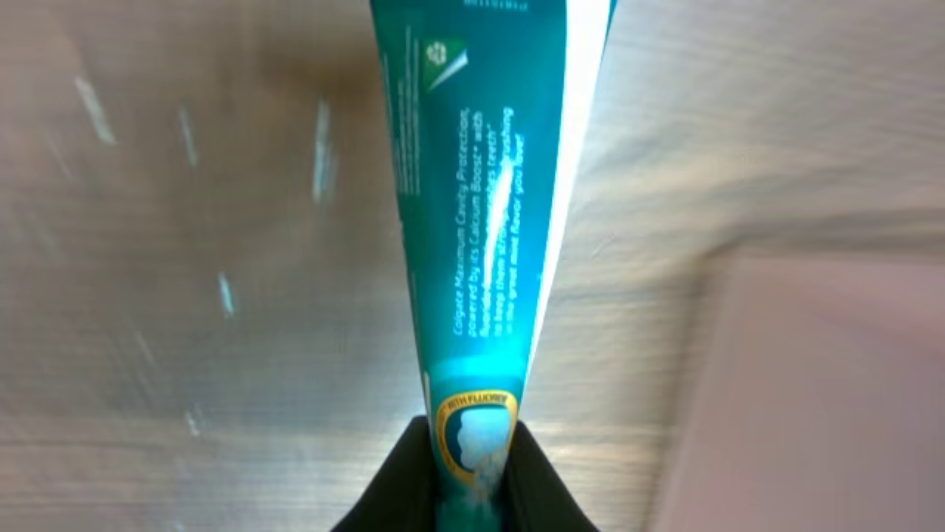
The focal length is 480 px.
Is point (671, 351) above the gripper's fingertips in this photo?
yes

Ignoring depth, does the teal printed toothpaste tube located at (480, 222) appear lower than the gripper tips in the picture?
no

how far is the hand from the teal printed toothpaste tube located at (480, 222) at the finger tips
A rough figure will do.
approx. 2 inches

